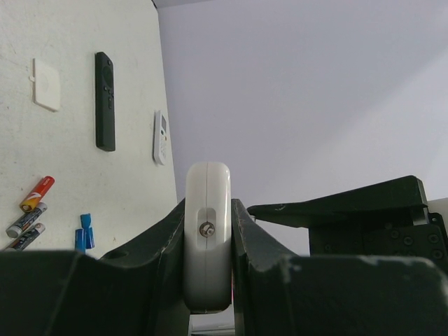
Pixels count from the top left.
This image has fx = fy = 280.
Input: With two side-by-side cameras at this spot, which would have the smaller pixel offset between views: the black remote or the dark grey battery at x=26, y=238?
Output: the black remote
Input: Relative to the dark grey battery at x=26, y=238, is the camera's pointing error a rightward one?
Output: yes
Input: Suppose the left side of the image were blacked out. Would the black remote be hidden?
Output: yes
